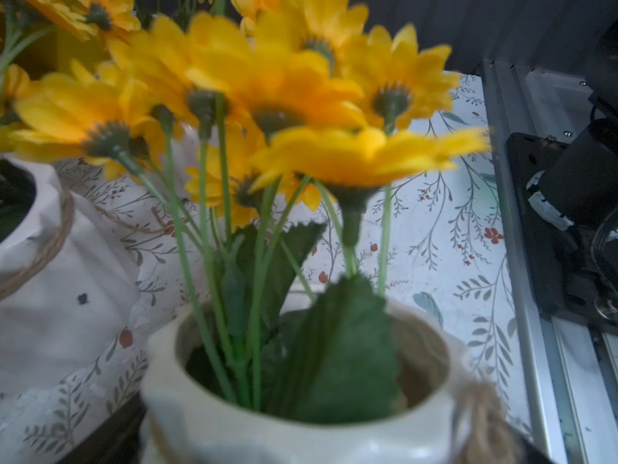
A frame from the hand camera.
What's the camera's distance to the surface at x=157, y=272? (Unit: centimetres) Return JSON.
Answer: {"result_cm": 17.7}
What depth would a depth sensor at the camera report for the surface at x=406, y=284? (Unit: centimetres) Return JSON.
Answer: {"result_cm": 18.6}
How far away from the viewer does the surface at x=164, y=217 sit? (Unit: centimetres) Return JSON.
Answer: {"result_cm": 20.3}
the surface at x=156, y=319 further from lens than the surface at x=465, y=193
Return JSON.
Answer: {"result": false}
